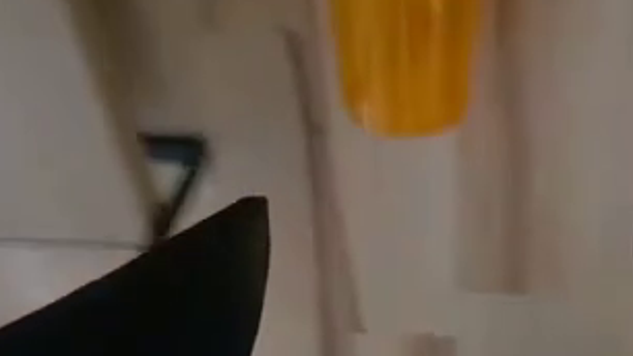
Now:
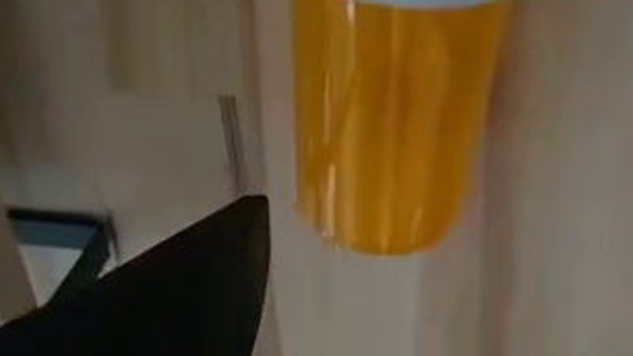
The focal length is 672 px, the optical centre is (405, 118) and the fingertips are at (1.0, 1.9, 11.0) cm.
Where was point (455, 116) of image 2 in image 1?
[455, 37]
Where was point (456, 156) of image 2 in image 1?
[459, 69]
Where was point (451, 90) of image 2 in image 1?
[450, 14]
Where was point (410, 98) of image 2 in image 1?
[419, 25]
